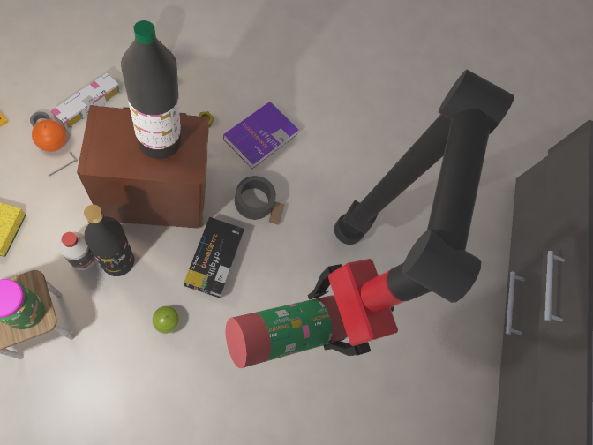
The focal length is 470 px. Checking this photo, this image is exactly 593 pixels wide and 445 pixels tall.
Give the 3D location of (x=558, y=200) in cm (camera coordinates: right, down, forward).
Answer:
(61.1, -5.0, 115.0)

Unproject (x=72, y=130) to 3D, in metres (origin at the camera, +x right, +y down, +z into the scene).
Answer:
(-0.581, -0.239, 1.201)

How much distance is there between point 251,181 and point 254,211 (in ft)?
0.276

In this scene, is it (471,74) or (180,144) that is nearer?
(471,74)

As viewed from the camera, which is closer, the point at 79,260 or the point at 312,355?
the point at 79,260

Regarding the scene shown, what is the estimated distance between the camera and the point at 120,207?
41.29 inches

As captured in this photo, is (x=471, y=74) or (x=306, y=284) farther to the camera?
(x=306, y=284)

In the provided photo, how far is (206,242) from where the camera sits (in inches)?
44.14

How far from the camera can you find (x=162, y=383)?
1.026 meters

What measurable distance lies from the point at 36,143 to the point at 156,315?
20.44 inches

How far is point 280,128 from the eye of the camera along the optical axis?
4.247 ft

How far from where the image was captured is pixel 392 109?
1423 millimetres

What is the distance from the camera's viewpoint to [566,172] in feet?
3.791

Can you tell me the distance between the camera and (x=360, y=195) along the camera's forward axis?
4.252 ft

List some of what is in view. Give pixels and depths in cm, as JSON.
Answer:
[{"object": "block", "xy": [276, 213], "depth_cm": 121.1}, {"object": "jar", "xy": [12, 304], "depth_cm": 75.3}, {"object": "box", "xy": [213, 257], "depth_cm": 111.2}, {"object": "bottle", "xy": [108, 242], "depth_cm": 90.7}]

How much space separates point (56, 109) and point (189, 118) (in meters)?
0.422

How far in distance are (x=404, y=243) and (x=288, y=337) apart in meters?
0.640

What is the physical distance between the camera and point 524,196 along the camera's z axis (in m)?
1.326
